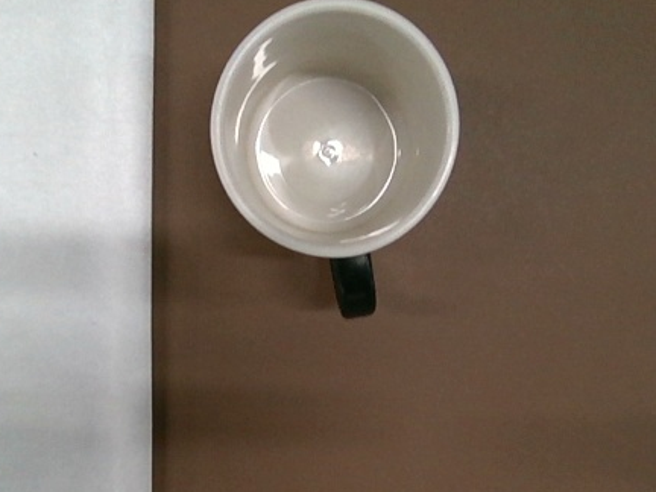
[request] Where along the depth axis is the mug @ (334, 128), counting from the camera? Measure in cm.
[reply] 29.9 centimeters.
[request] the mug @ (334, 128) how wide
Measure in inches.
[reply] I'd put it at 3.8 inches.
